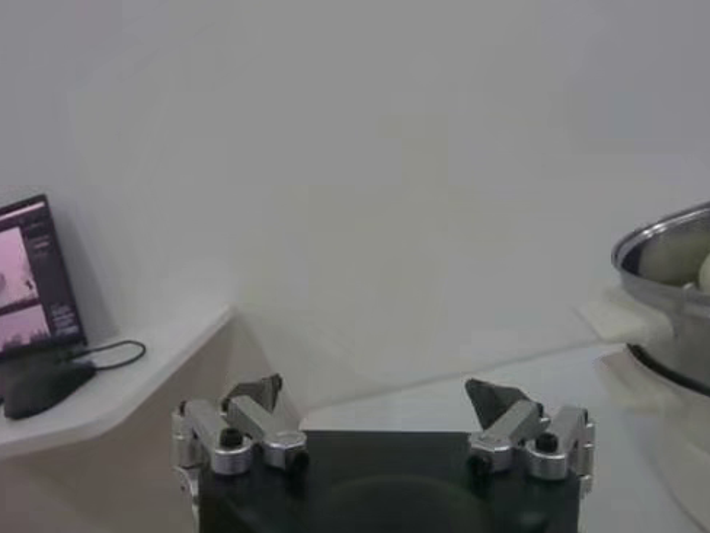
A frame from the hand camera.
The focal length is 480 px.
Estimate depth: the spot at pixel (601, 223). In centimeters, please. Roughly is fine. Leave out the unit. 68
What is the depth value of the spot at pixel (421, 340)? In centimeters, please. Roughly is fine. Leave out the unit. 74
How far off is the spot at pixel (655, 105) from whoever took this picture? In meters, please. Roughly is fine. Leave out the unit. 0.64
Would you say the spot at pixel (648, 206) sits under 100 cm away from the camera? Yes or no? Yes
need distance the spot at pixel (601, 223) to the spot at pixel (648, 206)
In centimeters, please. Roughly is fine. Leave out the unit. 7
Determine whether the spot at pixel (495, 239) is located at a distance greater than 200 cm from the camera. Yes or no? No
